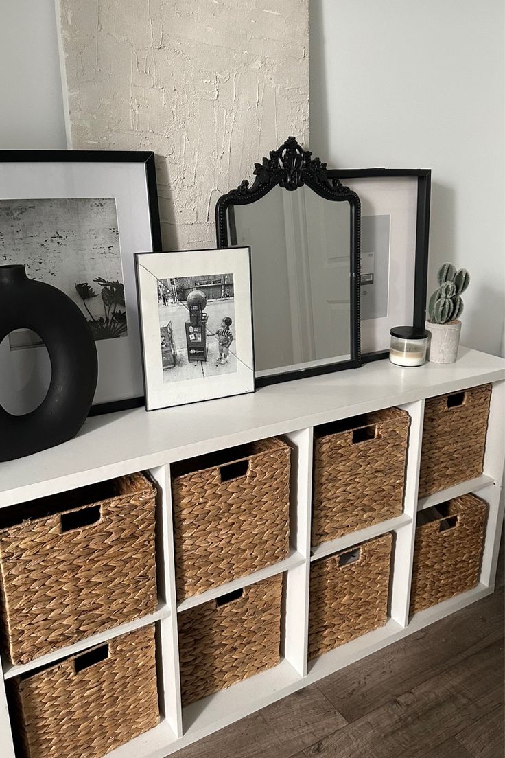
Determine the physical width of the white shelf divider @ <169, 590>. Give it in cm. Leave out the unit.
1.8
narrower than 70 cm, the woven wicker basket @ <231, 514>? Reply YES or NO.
YES
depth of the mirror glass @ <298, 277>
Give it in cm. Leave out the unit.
279.6
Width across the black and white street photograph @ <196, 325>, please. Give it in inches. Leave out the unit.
11.1
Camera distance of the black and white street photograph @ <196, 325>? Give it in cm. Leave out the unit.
259.8
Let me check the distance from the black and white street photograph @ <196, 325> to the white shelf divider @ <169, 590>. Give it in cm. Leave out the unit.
67.1
